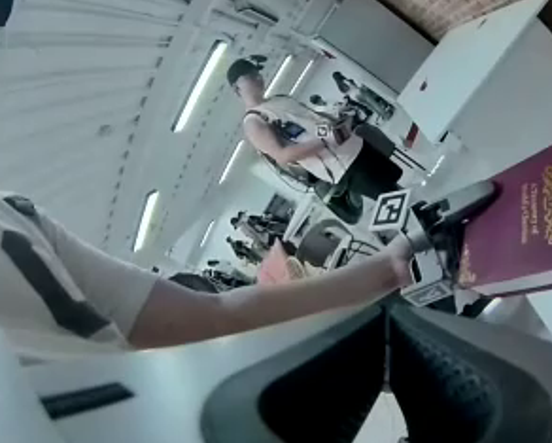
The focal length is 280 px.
From the camera, how far is the surface at (x=256, y=169)? Answer in a sentence. From where the picture was taken, the surface at (x=256, y=169) is about 4.08 metres away.
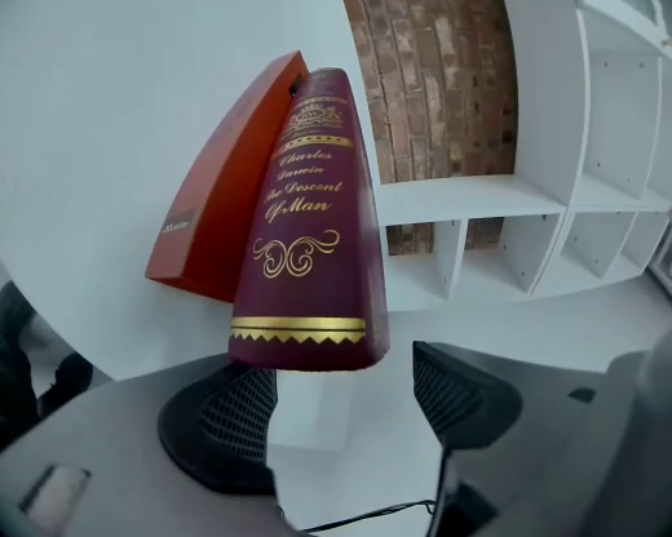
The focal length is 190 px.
From the camera, how far is the red book at (x=231, y=194)? Answer in a sentence. From where the picture was taken, the red book at (x=231, y=194) is about 0.09 metres away.
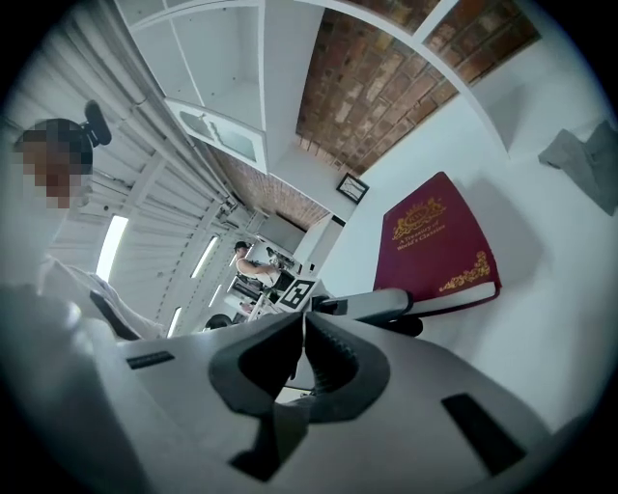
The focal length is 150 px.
From the camera, how far is the surface at (x=173, y=205)? Answer in a sentence. From where the picture was taken, the surface at (x=173, y=205) is about 1.92 metres away.
